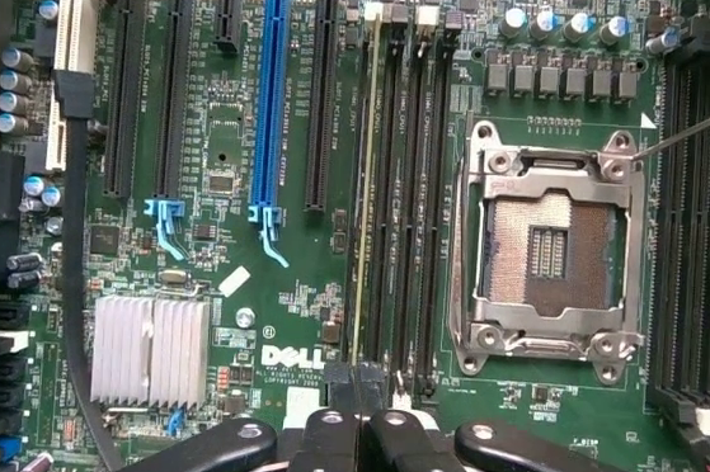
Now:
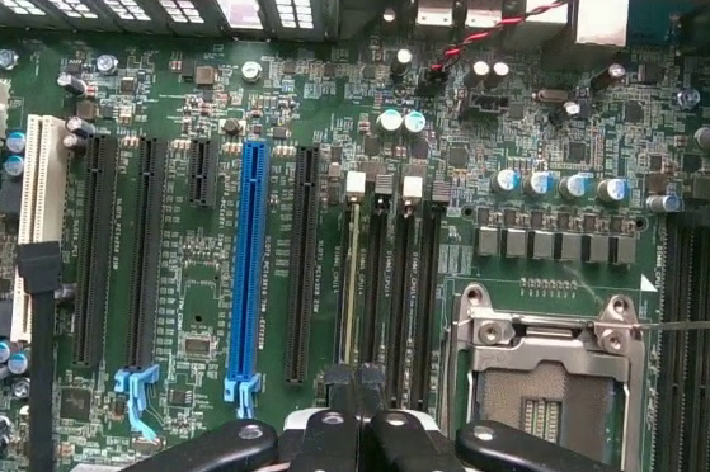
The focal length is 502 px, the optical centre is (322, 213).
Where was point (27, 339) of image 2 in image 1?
[61, 167]
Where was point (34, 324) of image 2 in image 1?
[69, 150]
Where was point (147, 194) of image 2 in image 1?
[176, 34]
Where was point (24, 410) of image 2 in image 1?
[56, 247]
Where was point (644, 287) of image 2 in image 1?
[644, 124]
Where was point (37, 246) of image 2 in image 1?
[72, 74]
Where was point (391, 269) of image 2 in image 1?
[406, 109]
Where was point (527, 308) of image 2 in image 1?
[534, 143]
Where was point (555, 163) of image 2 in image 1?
[560, 8]
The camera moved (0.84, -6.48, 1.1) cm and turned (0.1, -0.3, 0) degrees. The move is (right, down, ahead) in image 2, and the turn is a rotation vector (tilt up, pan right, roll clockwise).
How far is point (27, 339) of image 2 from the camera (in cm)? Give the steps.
Match in image 1: (61, 167)
Lens distortion: small
With the camera's turn undone = (61, 167) rotated by (-0.1, 0.3, 0) degrees = (64, 168)
Parallax in y = 168 - 339 = -171 px
Pixels from centre = 168 - 213 = -45 px
Depth = (focal length * move down - pixels from centre * move ahead) / parallax = (502 * (-6.48) - (-45) * 1.1) / (-171) = (-3252.96 - (-49.5)) / (-171) = -3203.46 / (-171) = 18.7 cm
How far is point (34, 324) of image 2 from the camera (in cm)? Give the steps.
Match in image 1: (69, 150)
Lens distortion: small
With the camera's turn undone = (69, 150) rotated by (-0.1, 0.3, 0) degrees = (72, 151)
Parallax in y = 151 - 324 = -173 px
Pixels from centre = 151 - 213 = -62 px
Depth = (focal length * move down - pixels from centre * move ahead) / parallax = (502 * (-6.48) - (-62) * 1.1) / (-173) = (-3252.96 - (-68.2)) / (-173) = -3184.76 / (-173) = 18.4 cm
